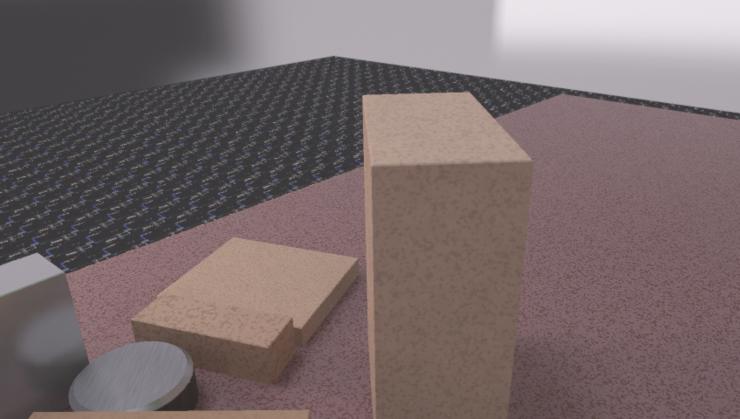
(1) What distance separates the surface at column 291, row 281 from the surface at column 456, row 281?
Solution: 28 cm
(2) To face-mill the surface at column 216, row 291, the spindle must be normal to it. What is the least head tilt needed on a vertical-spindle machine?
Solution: 0°
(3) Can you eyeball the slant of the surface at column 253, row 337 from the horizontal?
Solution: 0°
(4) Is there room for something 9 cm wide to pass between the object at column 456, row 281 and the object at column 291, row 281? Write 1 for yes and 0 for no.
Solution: 0
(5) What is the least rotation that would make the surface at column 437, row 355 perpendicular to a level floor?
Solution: 0°
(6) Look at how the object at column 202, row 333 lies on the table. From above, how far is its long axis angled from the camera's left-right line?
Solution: 19°
